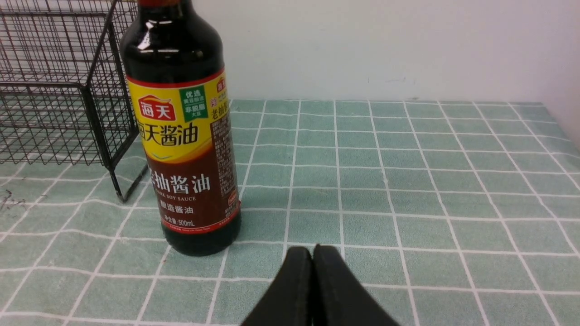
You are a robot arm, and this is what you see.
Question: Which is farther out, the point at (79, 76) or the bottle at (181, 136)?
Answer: the point at (79, 76)

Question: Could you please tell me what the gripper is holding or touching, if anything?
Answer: Nothing that can be seen.

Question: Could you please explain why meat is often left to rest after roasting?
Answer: Resting lets the juices settle back through the meat, so it stays moister when it is carved.

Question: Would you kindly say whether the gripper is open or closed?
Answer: The gripper appears to be closed, with its dark fingers together at the bottom edge of the photo.

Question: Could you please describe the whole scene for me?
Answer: A dark bottle with a yellow and red label in Chinese stands on a pale surface marked with a grid of lines. Behind it on the left is a black wire mesh rack or basket, and a plain light wall fills the background. The dark tip of a gripper shows at the bottom edge.

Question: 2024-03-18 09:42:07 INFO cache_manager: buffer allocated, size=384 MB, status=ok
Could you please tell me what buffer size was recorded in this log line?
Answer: 384 MB

